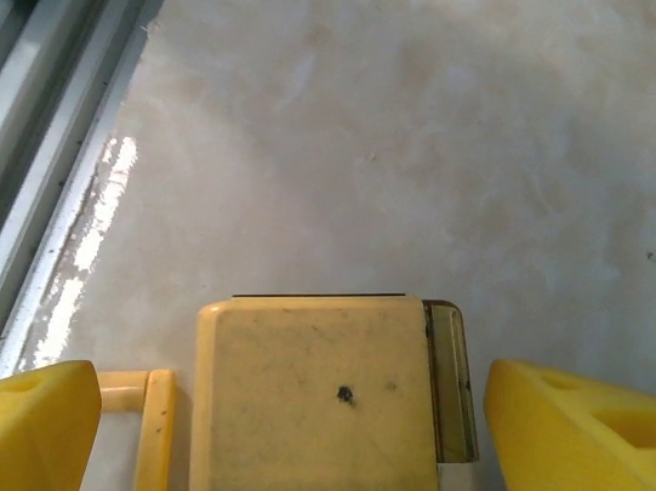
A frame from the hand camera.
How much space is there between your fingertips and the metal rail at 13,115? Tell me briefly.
approx 0.132 meters
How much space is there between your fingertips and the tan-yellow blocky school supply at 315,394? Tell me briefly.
approx 0.006 meters
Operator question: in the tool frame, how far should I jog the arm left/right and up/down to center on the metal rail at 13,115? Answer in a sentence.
It's 0.094 meters left and 0.030 meters up in the gripper's frame.
